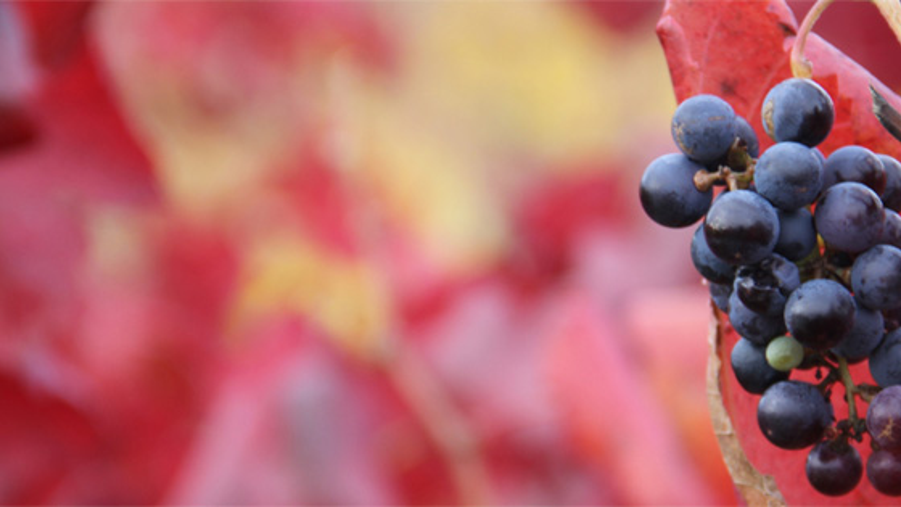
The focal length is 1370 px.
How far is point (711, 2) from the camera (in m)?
0.270
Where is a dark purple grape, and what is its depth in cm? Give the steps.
Position in the image: (794, 414)
Endpoints: (757, 414), (834, 416)
Span in the image = √((834 − 757)² + (416 − 414)²) = 77 px
True span ≈ 1.3 cm
Depth = focal length × true span / span in the image = 1370 × 1.3 / 77 = 23.1 cm
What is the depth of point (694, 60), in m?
0.268
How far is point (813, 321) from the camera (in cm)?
22.1
